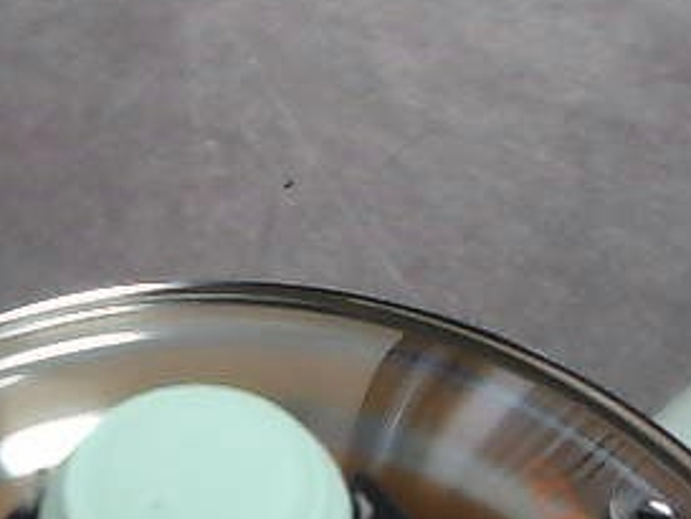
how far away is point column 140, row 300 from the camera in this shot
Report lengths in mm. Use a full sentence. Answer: Along the camera's viewing axis, point column 140, row 300 is 189 mm out.
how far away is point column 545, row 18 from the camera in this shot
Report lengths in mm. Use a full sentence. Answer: Along the camera's viewing axis, point column 545, row 18 is 637 mm out.
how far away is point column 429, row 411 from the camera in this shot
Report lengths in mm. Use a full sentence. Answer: Along the camera's viewing axis, point column 429, row 411 is 181 mm out.
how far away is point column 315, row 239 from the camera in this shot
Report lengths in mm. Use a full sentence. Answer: Along the camera's viewing axis, point column 315, row 239 is 473 mm out.
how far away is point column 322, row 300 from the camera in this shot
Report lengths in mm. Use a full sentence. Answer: Along the camera's viewing axis, point column 322, row 300 is 193 mm out.
